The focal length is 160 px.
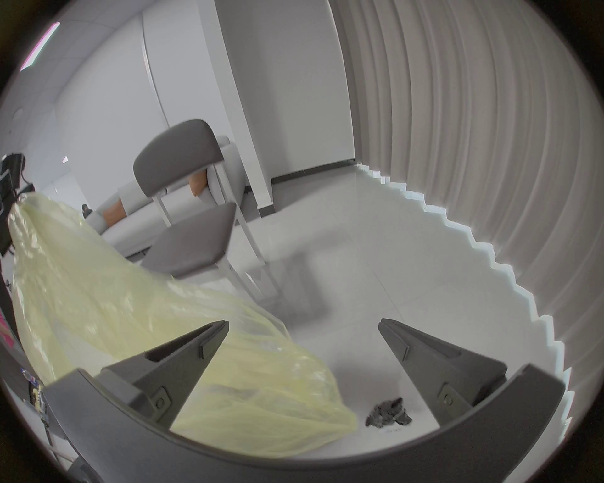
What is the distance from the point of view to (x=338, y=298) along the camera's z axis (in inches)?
26.86

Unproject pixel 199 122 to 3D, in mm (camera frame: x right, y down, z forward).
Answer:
(-370, -433, 450)

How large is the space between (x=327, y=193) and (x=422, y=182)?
0.821m

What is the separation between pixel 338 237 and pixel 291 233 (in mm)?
322

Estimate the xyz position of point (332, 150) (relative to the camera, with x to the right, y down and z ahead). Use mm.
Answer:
(380, -1116, 1817)

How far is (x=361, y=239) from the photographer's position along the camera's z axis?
3.040ft

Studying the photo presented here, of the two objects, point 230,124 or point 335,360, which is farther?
point 230,124

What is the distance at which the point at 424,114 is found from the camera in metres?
0.757

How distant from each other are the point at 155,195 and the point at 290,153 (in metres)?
1.553

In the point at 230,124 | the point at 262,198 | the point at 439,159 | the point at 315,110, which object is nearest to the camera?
the point at 439,159

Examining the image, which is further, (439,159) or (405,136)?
(405,136)

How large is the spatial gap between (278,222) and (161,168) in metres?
0.874

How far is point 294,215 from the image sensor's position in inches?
50.99

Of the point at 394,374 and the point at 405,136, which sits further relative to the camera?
the point at 405,136

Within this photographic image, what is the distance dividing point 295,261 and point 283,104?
1658 mm

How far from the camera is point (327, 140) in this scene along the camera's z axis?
5.687ft

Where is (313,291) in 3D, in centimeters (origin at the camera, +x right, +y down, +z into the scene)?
(5.3, 23.2, 73.6)

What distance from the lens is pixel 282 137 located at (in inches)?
64.53

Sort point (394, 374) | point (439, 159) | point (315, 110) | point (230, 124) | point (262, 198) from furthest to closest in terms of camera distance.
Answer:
1. point (315, 110)
2. point (262, 198)
3. point (230, 124)
4. point (439, 159)
5. point (394, 374)

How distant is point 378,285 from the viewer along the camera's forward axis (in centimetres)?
68.3

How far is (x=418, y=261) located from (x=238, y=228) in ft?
4.264

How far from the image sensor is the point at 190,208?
1128 mm

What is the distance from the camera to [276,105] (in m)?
1.416
